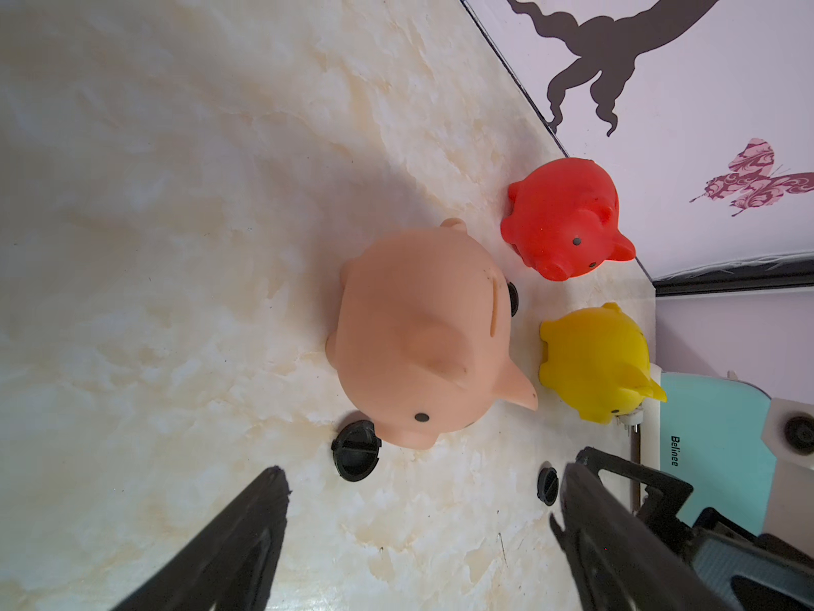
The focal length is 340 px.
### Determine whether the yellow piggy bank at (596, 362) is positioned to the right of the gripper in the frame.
Yep

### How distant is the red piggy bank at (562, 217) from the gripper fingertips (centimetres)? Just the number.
28.2

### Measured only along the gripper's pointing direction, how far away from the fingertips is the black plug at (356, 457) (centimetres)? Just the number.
9.3

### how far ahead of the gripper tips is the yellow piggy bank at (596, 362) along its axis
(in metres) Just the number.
0.222

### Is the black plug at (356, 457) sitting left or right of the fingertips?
left

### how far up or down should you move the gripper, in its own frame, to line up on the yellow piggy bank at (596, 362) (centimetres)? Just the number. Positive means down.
13.1

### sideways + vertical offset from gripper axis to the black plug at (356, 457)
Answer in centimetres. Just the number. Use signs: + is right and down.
-4.2, 10.5

